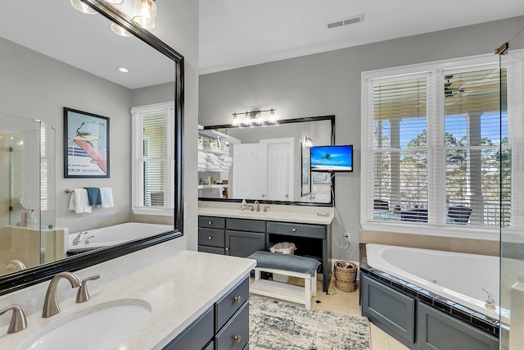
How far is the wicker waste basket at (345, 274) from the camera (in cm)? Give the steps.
Edge pixels: (346, 260), (346, 292)
Physical size ≈ 36.6 cm
Size in pixels = 292 - 260 = 32 px
Focal length ≈ 240 px
Depth = focal length · physical size / size in pixels = 240 · 36.6 / 32 = 274.5 cm
